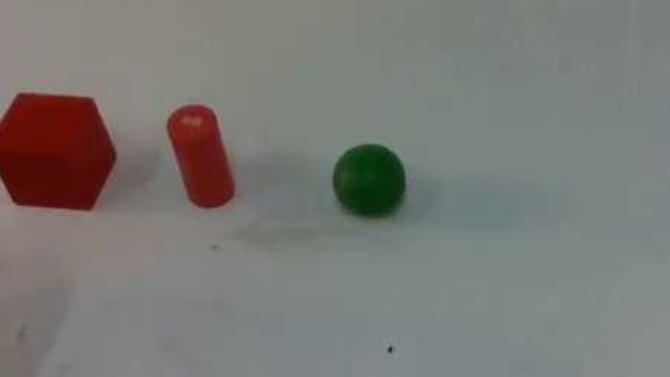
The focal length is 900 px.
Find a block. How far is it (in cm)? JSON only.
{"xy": [51, 151], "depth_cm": 52.4}
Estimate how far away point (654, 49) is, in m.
0.672
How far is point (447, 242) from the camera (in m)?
0.548
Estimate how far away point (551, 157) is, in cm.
59.8
